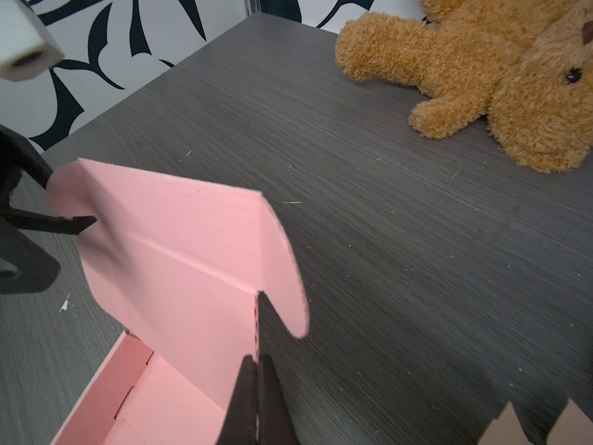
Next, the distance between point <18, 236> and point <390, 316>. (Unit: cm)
27.0
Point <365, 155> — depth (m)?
0.343
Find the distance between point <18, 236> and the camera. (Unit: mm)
102
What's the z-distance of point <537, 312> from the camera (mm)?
243
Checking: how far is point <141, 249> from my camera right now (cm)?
13.5
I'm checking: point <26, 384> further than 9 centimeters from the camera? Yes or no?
yes
